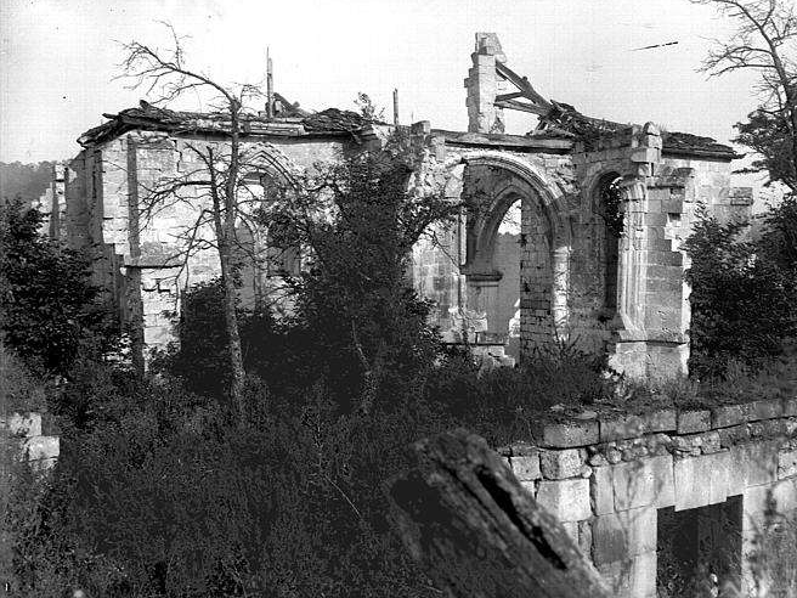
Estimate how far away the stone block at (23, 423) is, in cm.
677.0
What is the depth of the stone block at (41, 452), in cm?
688.7
